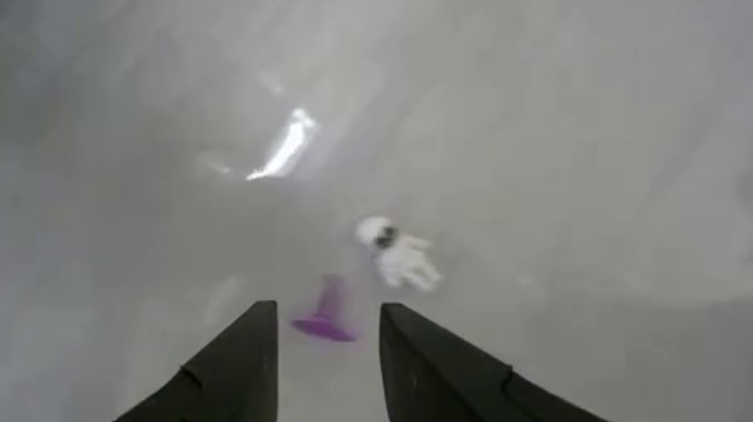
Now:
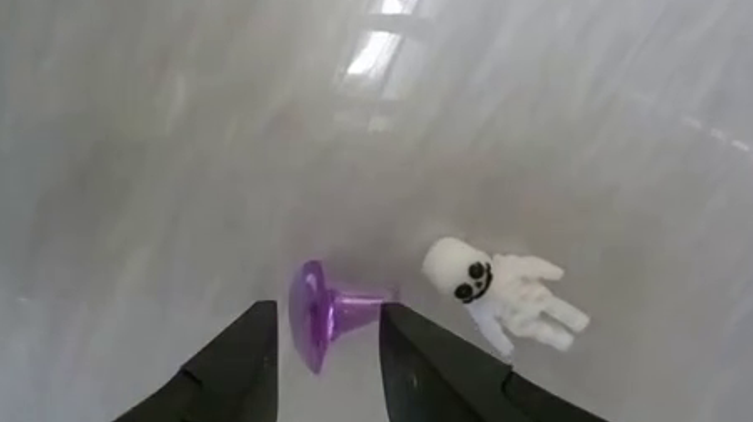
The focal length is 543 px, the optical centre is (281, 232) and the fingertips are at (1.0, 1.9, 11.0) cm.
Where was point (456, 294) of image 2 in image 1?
[375, 242]
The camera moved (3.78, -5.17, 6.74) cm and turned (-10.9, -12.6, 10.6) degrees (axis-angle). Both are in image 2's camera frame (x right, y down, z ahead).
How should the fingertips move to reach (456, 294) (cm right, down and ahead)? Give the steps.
Match in image 1: (375, 242)
Lens distortion: small
Without the rotation = (375, 242) rotated by (10.9, 12.6, -10.6) degrees = (498, 104)
Shift in y = 104 − 294 = -190 px
Pixels from centre = 104 − 232 = -128 px
Depth = (focal length × move down − pixels from centre × move ahead) / shift = (543 × (-5.17) − (-128) × 6.74) / (-190) = (-2807.31 − (-862.72)) / (-190) = -1944.59 / (-190) = 10.2 cm
Right of the camera = (x − centre x) × depth / focal length = (456 − 281) × 10.2 / 543 = 3.3 cm
Down from the camera = (y − centre y) × depth / focal length = (294 − 232) × 10.2 / 543 = 1.2 cm
From the fingertips = (right, down, depth) − fingertips = (3.3, 1.2, 10.2) − (1.0, 1.9, 11.0) = (2.3, -0.7, -0.8) cm
Between the fingers? maybe
